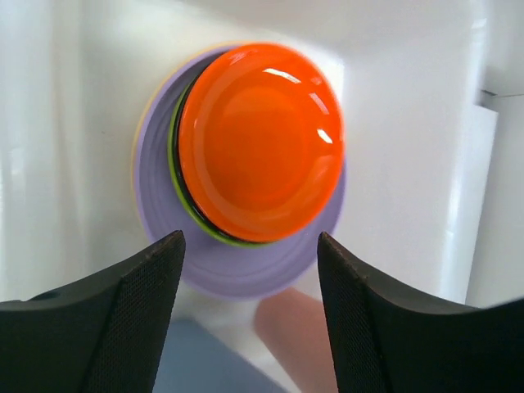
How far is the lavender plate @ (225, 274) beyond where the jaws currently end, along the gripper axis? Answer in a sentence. In the pointing direction, the distance still to close between the jaws and the lavender plate @ (225, 274) is 4.2 cm.
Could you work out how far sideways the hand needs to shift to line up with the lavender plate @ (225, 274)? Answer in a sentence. Compared with the fingertips, the lavender plate @ (225, 274) sits off to the side by 2.5 cm to the left.
